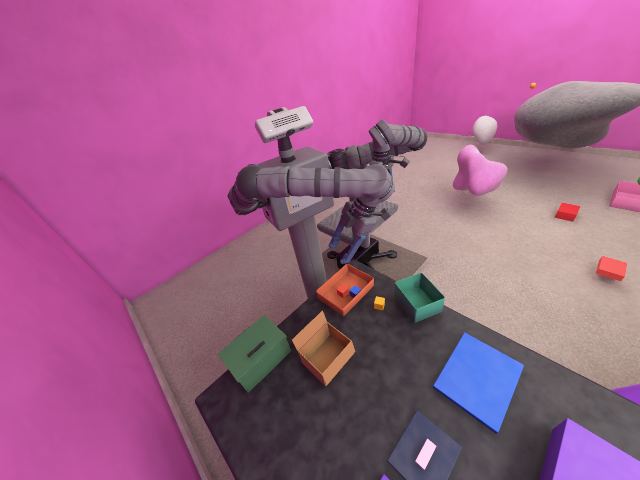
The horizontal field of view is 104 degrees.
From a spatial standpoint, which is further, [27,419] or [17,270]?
[17,270]

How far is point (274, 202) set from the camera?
1.06 m

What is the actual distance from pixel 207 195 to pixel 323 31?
7.431 ft

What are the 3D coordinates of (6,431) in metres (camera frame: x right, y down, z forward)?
(-0.678, 0.414, 0.544)

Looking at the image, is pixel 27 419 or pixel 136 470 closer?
pixel 27 419

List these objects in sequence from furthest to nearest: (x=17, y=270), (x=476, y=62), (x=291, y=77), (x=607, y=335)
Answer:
(x=476, y=62), (x=291, y=77), (x=607, y=335), (x=17, y=270)

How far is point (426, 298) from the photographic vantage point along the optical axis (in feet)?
3.49

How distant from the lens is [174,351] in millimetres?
1930

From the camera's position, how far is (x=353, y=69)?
336.1cm

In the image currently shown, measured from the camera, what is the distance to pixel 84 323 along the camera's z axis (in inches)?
49.85

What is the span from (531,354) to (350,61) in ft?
12.00

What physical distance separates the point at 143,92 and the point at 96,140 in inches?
19.87

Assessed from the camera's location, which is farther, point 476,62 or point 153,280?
point 476,62

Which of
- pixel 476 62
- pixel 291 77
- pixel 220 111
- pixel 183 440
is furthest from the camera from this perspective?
pixel 476 62

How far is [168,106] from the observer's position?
6.854ft

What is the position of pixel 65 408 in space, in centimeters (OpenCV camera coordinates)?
(-75.8, 50.2, 74.9)

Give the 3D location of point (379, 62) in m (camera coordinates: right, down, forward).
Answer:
(0.867, -2.585, 3.662)

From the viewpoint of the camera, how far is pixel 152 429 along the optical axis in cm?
115.7

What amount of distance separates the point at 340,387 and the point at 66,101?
2.42m

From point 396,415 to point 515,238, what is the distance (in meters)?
2.29

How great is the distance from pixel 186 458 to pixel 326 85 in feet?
11.97

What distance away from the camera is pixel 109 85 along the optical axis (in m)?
1.80

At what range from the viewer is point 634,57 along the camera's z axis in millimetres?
2743
